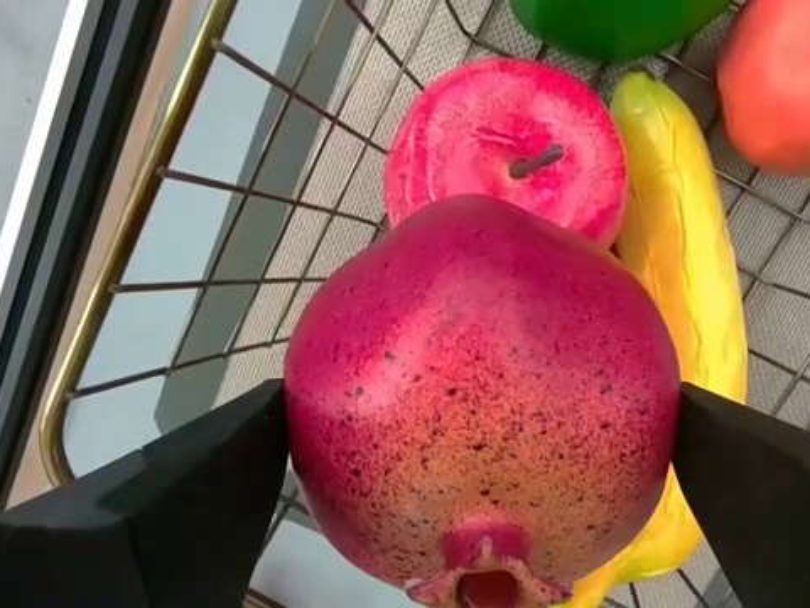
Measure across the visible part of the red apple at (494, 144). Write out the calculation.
Real span ≈ 6.6 cm
Endpoints: (398, 135), (622, 158)
Span in the image = sqrt((622 - 398)^2 + (158 - 135)^2) = 225 px
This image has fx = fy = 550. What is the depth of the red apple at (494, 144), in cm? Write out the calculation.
Distance = focal length * real span / span in the image = 550 * 6.6 / 225 = 16.1 cm
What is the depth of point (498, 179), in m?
0.16
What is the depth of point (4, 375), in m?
0.24
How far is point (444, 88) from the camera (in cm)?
15.9
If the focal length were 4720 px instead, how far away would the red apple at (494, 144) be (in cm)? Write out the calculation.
Distance = focal length * real span / span in the image = 4720 * 6.6 / 225 = 138.5 cm
